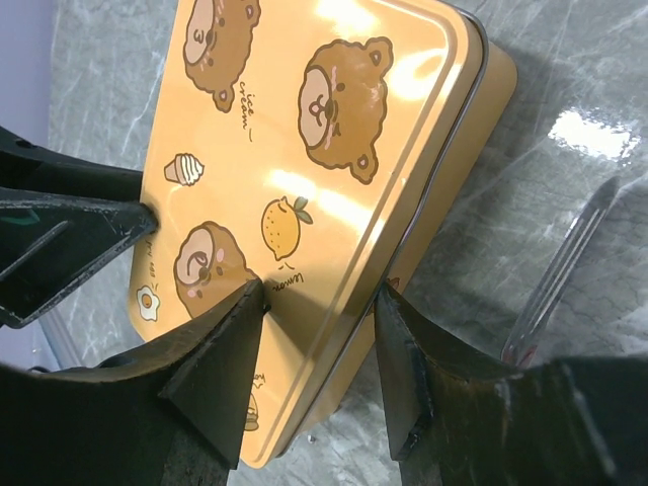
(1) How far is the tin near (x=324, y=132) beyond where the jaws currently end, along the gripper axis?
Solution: Projected onto the approach axis, the distance from the fingertips to the tin near (x=324, y=132) comes to 2.1 centimeters.
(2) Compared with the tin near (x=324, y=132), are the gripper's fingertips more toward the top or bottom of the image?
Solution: The gripper's fingertips are nearer the bottom of the image than the tin near (x=324, y=132).
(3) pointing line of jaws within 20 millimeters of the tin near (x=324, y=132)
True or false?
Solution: False
